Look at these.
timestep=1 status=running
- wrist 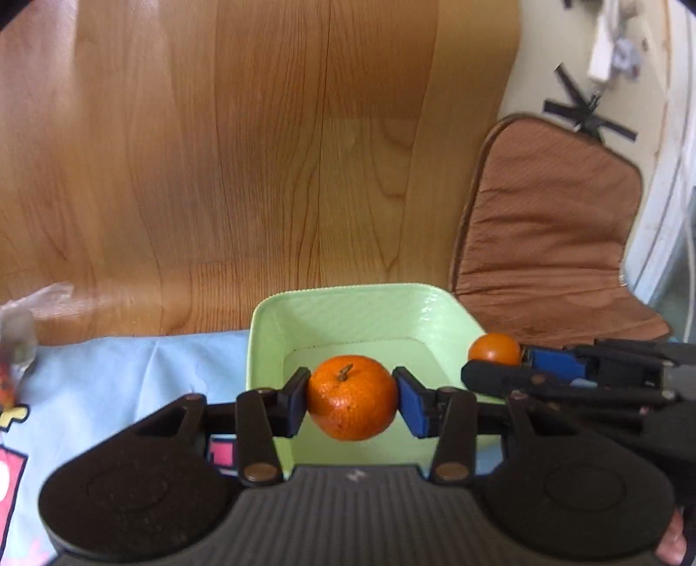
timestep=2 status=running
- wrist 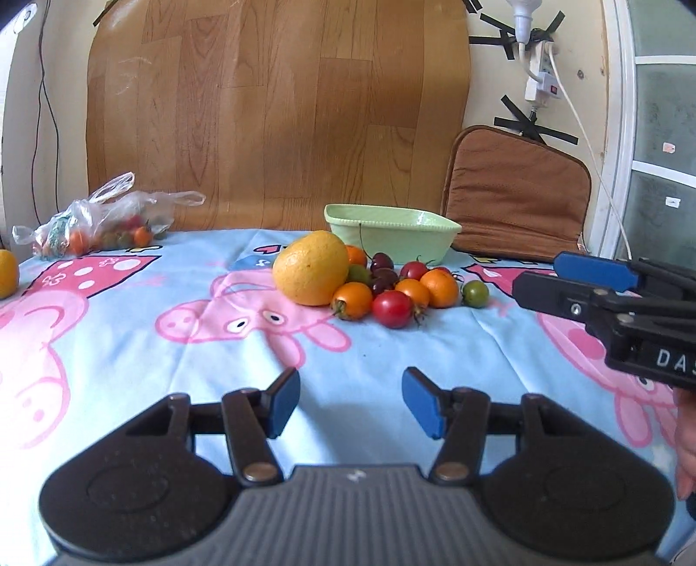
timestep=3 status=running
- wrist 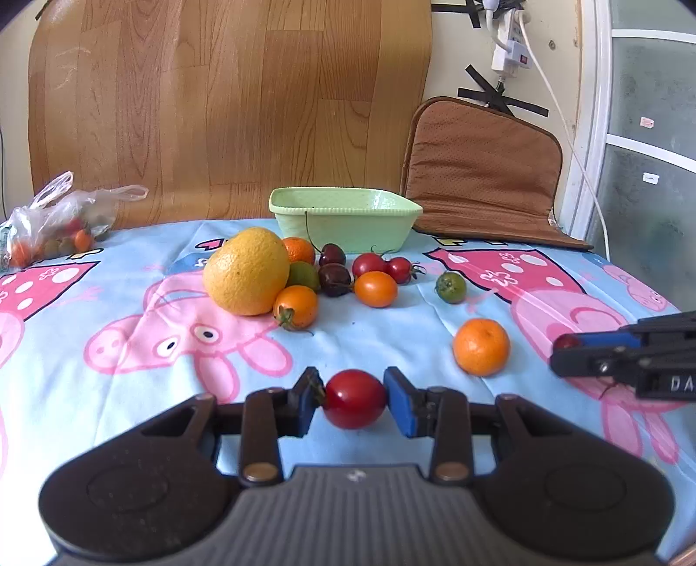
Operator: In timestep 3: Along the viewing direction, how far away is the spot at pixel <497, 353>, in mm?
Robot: 183
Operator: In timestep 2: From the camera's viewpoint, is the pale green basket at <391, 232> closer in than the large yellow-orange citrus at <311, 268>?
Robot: Nope.
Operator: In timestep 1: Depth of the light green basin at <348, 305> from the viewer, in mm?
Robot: 288
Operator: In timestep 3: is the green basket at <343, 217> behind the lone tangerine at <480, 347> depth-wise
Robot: Yep.
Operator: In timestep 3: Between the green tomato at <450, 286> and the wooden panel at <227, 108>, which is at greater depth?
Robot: wooden panel
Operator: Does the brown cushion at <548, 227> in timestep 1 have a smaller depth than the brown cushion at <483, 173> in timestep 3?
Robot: Yep.
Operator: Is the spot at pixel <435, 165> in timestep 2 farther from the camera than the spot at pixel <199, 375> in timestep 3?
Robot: Yep.
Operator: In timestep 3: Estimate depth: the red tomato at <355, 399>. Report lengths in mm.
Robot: 130
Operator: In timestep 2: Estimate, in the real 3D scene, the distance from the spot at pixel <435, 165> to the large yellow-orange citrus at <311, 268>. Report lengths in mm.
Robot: 428
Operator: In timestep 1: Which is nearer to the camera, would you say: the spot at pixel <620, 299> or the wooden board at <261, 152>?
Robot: wooden board at <261, 152>
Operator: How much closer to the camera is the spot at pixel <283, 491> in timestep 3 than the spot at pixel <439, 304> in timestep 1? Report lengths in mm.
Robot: 235
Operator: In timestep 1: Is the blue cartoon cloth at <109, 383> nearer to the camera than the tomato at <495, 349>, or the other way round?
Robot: tomato
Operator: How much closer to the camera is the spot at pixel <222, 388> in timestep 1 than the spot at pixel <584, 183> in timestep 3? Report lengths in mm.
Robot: 333
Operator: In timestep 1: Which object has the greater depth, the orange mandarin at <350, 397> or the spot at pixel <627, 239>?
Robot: spot at pixel <627, 239>
